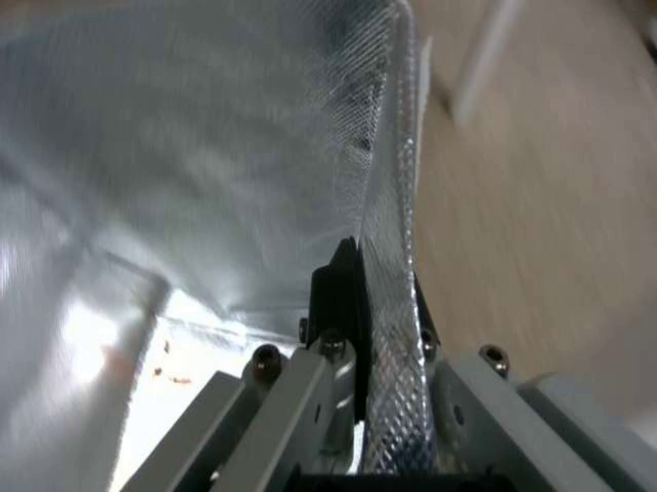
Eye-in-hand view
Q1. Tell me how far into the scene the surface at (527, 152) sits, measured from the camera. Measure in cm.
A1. ~61.4 cm.

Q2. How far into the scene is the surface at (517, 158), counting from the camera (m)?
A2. ~0.601 m.

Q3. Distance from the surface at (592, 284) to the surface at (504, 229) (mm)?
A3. ~135 mm.

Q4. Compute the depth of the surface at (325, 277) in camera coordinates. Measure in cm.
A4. ~11.8 cm.

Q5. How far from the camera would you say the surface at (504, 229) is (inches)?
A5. ~20.1 in.

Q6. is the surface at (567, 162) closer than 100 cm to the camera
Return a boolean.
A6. True

